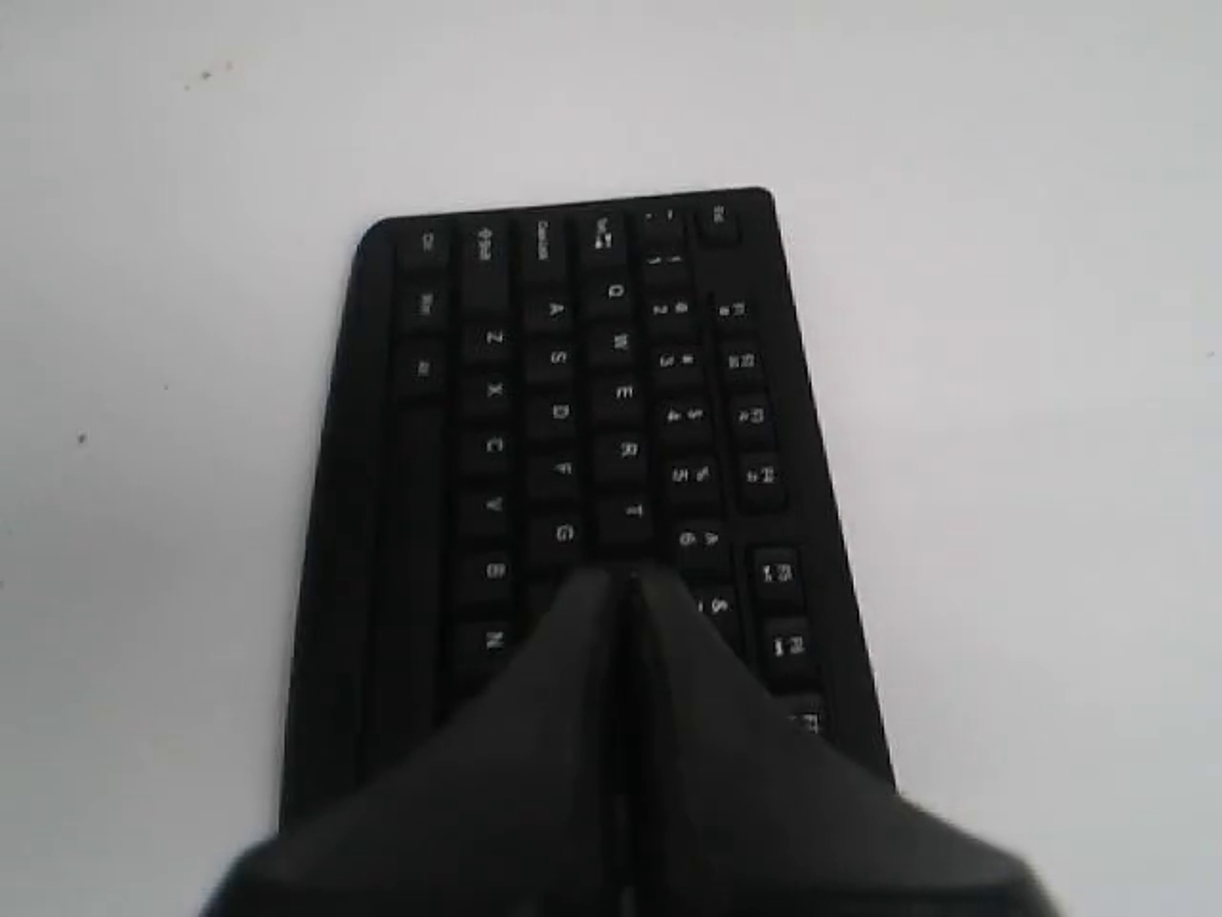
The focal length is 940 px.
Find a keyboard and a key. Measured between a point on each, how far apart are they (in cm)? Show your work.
Keyboard: at (569, 386), depth: about 27.6 cm
Key: at (417, 358), depth: about 28.2 cm
Gap across the image: about 4.7 cm
Depth gap = 28.2 - 27.6 = 0.6 cm
Straight-line distance = sqrt(gap across the image^2 + depth gap^2) = sqrt(4.7^2 + 0.6^2) = 4.7 cm
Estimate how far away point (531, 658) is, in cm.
9.0
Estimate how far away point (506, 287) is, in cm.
29.3
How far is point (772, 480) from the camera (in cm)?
25.6
